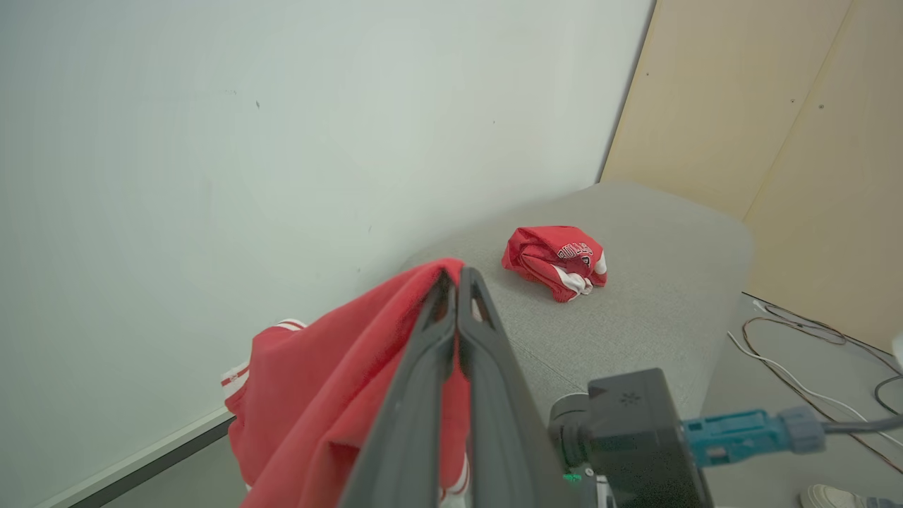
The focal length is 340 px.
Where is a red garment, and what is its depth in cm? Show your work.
Pixel: (553, 252)
Endpoints: (543, 283), (577, 228)
Apparent size = √((577 - 543)² + (283 - 228)²) = 65 px
Actual size ≈ 11.8 cm
Depth = focal length · actual size / apparent size = 340 · 11.8 / 65 = 61.7 cm
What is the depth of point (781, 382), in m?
0.98
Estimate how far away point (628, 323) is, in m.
0.58
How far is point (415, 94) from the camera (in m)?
0.72
